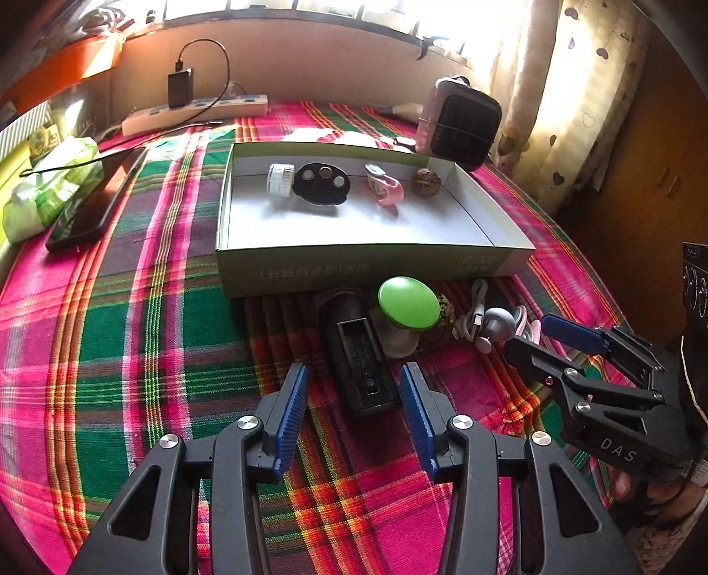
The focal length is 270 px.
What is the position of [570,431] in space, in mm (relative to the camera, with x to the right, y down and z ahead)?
(96, 58, 82)

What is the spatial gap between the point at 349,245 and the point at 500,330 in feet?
0.358

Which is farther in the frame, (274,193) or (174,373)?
(274,193)

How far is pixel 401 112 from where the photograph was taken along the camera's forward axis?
1.565ft

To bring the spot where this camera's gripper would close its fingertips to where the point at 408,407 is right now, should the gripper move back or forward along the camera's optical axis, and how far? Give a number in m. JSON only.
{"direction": "back", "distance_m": 0.034}

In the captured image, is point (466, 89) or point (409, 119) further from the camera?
point (409, 119)

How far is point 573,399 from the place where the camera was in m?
0.091

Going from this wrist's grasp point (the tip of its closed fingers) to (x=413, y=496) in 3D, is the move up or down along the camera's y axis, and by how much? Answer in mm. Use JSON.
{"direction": "down", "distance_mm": 57}

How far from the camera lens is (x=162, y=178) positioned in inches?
7.87

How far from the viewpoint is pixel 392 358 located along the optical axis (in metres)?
0.147

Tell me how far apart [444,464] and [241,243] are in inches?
6.60

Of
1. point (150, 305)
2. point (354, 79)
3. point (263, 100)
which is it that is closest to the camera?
point (150, 305)

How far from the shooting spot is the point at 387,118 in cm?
48.3

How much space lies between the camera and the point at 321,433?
11.4 centimetres

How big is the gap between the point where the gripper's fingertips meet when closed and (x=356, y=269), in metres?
0.057

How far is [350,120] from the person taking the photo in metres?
0.415

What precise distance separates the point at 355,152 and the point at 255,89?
0.406 m

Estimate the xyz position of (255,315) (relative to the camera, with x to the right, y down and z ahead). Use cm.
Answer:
(-5.4, 0.8, 14.3)

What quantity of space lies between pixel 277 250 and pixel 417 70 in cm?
65.3

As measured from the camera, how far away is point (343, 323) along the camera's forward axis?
0.126m

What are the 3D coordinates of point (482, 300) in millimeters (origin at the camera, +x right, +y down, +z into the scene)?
(93, 0, 182)

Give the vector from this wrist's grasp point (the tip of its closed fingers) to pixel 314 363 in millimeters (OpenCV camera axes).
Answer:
(-20, -3, 4)

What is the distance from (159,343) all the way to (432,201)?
0.271 m

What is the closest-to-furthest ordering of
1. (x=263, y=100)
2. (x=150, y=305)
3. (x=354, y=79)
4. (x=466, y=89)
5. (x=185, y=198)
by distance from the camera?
(x=150, y=305), (x=185, y=198), (x=466, y=89), (x=263, y=100), (x=354, y=79)

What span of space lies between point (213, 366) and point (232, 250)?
0.190 ft

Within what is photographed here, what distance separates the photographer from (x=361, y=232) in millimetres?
205
